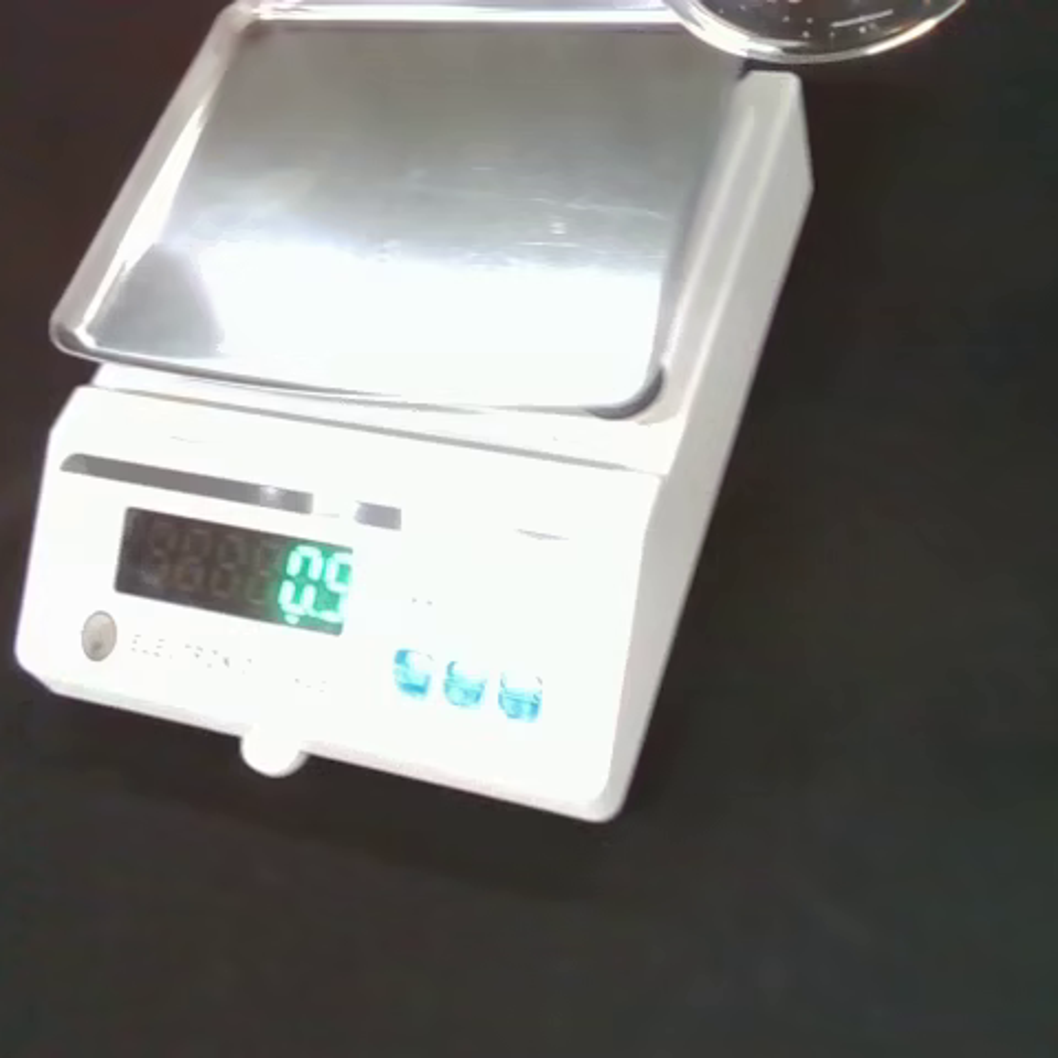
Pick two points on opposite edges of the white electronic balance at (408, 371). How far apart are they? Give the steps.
True span ~ 20.0 cm
Opposite edges: (80, 271), (721, 467)
Span in the image = sqrt((721 - 80)**2 + (467 - 271)**2) = 670 px
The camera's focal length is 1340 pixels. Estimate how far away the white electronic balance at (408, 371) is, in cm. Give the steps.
Depth = focal length * true span / span in the image = 1340 * 20.0 / 670 = 40.0 cm
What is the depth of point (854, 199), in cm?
46.3
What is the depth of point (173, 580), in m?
0.39
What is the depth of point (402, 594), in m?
0.37
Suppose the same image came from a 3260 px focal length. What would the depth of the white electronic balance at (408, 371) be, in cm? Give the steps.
Depth = focal length * true span / span in the image = 3260 * 20.0 / 670 = 97.3 cm
